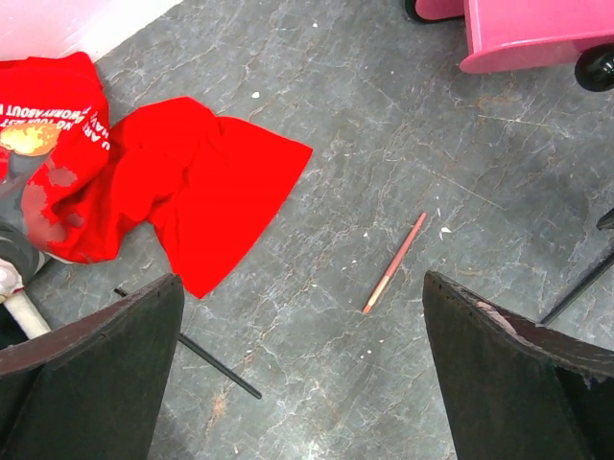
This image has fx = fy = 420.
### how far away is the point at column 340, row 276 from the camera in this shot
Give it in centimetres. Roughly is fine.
36 centimetres

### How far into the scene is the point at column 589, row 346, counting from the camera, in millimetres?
83 millimetres

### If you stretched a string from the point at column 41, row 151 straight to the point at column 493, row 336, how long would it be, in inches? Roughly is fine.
15 inches

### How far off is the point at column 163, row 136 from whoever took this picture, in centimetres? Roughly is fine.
38 centimetres

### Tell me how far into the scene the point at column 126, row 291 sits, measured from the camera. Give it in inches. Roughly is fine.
15 inches

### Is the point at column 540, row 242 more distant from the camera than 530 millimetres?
no

